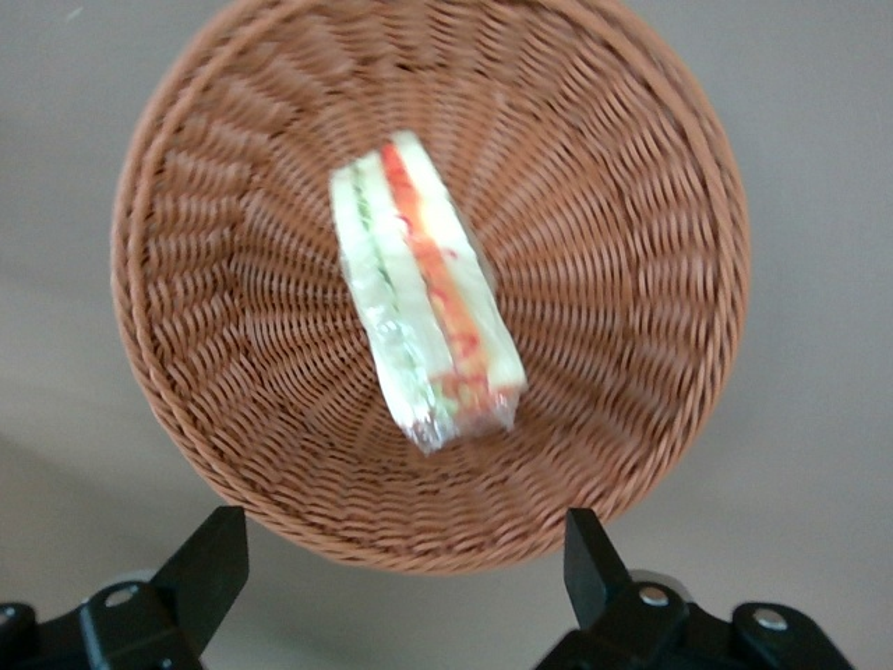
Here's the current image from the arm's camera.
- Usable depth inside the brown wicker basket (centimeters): 5
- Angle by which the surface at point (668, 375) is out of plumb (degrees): 34
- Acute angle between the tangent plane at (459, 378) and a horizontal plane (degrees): 16
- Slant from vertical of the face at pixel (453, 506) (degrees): 31
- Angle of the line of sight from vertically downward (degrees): 15
